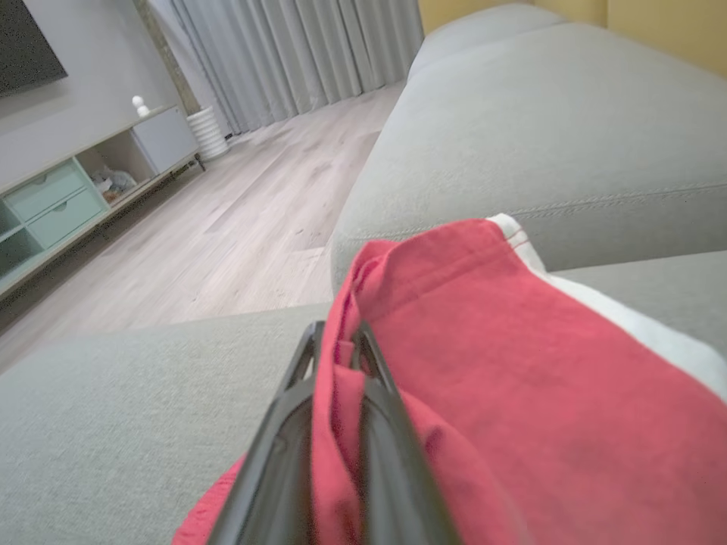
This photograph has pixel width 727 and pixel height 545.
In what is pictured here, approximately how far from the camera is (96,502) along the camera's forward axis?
0.200 metres

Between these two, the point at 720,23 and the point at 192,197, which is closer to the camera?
the point at 720,23

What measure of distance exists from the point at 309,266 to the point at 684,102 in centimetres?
89.0

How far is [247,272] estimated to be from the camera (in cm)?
125.1

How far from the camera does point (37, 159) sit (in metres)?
1.986

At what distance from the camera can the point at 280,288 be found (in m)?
1.093

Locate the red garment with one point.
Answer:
[516,394]

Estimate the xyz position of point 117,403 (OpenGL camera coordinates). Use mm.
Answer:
(-199, -106, -279)

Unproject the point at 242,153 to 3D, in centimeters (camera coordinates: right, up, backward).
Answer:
(-94.2, 92.7, -291.8)

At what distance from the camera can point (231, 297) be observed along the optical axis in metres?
1.143

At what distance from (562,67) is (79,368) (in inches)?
34.84

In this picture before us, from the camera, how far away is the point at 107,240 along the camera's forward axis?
2.124 metres

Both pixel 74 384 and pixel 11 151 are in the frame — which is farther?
pixel 11 151

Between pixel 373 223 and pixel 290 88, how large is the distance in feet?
11.081

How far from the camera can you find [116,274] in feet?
5.355

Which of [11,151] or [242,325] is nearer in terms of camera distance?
[242,325]

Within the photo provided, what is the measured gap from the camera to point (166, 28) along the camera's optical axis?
301.4 cm

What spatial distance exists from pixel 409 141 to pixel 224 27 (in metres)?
3.402
